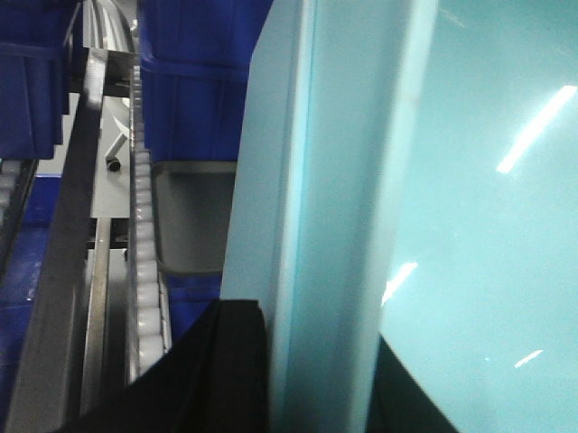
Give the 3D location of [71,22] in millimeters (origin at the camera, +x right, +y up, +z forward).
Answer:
(-292, 247, 636)

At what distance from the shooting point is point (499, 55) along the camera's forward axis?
0.202 meters

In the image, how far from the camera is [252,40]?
0.623 meters

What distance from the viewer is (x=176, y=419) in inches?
2.58

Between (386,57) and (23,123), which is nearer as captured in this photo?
(386,57)

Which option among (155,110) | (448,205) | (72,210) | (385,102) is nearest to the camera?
(385,102)

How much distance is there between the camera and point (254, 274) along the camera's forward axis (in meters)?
0.147

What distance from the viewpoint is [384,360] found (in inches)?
3.20

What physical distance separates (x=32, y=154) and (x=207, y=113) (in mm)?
254

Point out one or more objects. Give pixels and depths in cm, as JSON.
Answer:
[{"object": "white roller track", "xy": [145, 271], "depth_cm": 52.2}, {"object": "held bin", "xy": [470, 180], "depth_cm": 19.8}]

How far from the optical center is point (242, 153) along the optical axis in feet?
0.749

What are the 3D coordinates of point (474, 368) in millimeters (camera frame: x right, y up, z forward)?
(83, -73, 190)

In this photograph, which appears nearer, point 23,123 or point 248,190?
point 248,190

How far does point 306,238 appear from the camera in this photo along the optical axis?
10.1cm

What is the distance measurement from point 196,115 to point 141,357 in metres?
0.364

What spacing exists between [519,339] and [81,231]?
0.448 metres

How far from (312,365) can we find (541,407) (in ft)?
0.551

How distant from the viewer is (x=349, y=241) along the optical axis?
0.083m
